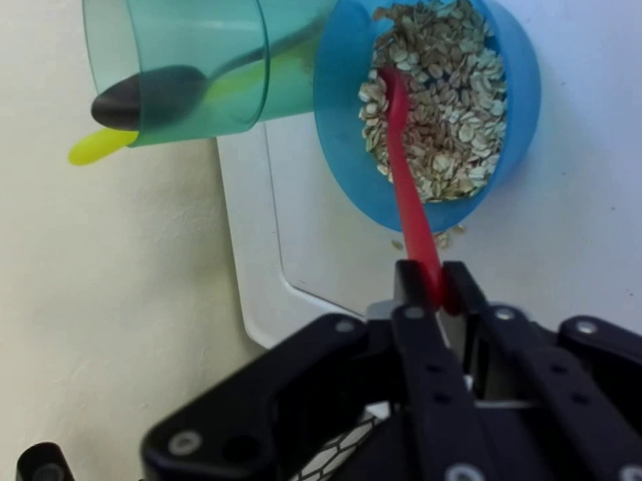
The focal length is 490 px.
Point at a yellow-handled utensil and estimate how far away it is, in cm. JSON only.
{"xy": [101, 147], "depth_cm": 21.7}
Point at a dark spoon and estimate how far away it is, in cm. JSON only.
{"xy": [117, 103], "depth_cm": 20.2}
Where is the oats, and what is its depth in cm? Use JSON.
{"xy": [458, 127], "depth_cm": 23.7}
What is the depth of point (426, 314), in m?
0.128
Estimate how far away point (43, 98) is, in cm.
43.2
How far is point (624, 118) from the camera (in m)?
0.199
